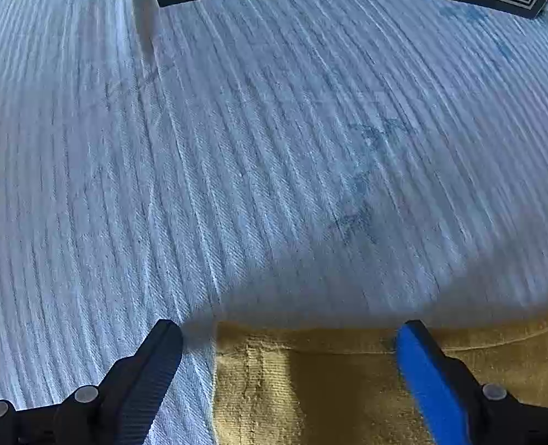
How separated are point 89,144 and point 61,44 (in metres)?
0.10

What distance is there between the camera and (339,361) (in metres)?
0.11

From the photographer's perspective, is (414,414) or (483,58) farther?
(483,58)

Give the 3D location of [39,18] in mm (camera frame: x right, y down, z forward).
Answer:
(-183, -160, 180)

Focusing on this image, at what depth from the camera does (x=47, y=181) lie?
0.453 ft

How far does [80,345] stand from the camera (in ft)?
0.38

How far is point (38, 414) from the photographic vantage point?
0.06 metres

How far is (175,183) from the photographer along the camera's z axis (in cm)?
13.6

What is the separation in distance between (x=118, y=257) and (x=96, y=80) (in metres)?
0.10

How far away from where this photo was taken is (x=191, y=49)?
15.8 cm

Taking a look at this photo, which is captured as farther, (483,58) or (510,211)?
(483,58)

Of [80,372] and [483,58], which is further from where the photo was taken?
[483,58]

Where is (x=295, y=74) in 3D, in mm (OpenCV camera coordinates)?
(10, -71, 152)

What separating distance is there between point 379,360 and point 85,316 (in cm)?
11.8

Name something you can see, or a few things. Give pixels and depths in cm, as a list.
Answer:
- mustard-yellow garment [346,439]: 10.3 cm
- white ribbed bedspread [236,137]: 14.1 cm

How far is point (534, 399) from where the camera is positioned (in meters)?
0.10

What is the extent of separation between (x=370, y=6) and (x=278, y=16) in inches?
2.26

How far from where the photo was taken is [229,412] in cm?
10.6
